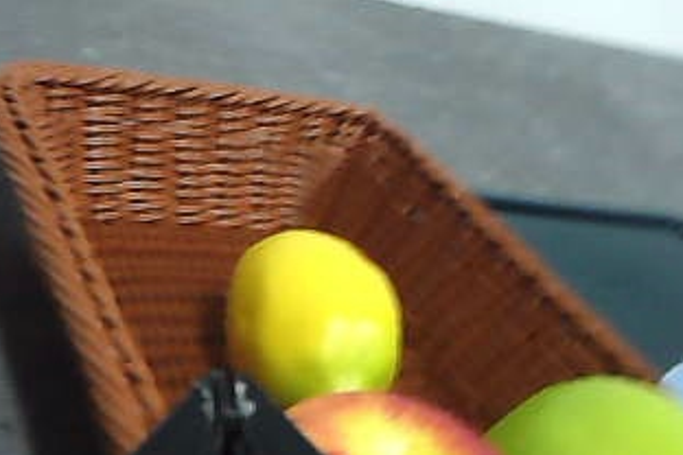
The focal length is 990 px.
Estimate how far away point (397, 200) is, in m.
0.43
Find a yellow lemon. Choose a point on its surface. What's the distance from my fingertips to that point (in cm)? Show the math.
Where the fingertips would meet: pixel (225, 407), depth ≈ 13.3 cm
Yellow lemon: pixel (314, 313), depth ≈ 29.9 cm
Forward = object depth - fingertip depth = 29.9 - 13.3 = 16.6 cm
Right of the fingertips ≈ 2.6 cm
Down from the fingertips ≈ 0.5 cm
Total distance = √(forward² + right² + down²) = √(16.6² + 2.6² + 0.5²) = 16.8 cm
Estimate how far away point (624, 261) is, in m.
0.56
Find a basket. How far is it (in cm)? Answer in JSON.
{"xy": [169, 182], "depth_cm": 42.0}
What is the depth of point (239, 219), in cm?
43.9
